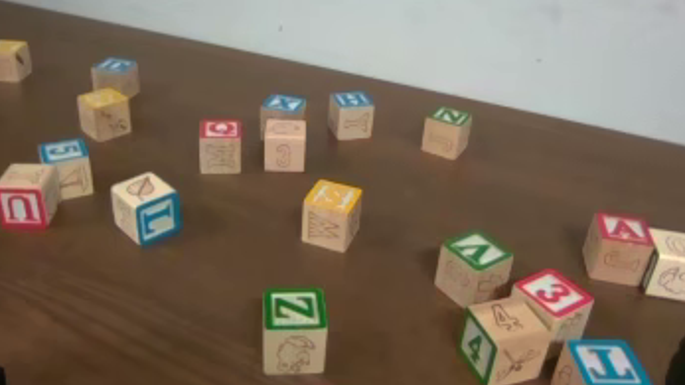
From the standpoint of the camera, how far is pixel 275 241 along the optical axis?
1.369 ft

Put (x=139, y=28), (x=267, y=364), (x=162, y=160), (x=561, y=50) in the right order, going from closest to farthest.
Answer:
1. (x=267, y=364)
2. (x=162, y=160)
3. (x=561, y=50)
4. (x=139, y=28)

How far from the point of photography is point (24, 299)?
0.351 m

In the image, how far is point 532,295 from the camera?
13.56 inches

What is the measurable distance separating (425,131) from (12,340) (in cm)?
33.8

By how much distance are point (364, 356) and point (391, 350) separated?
16 millimetres

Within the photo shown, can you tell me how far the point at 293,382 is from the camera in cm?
32.2

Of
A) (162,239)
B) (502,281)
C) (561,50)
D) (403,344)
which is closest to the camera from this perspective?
(403,344)

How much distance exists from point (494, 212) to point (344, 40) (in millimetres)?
277

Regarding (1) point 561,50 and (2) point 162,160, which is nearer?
(2) point 162,160

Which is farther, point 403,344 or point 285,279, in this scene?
point 285,279

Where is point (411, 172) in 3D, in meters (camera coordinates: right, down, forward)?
(0.053, -0.016, 0.507)

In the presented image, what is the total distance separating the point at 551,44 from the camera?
0.583 meters

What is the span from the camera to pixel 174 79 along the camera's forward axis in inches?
24.57

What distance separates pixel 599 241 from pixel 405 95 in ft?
0.912

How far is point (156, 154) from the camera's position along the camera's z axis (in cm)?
49.7

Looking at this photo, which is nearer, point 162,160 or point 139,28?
point 162,160

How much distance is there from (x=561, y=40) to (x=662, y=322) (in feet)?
0.945

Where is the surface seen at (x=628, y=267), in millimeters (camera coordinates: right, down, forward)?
(173, 45, 403)

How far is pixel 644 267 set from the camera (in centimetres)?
40.1

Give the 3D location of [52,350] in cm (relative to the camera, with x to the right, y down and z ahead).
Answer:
(-14.8, 8.0, 32.4)

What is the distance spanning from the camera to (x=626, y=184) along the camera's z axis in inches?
20.30

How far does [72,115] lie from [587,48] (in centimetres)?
45.9
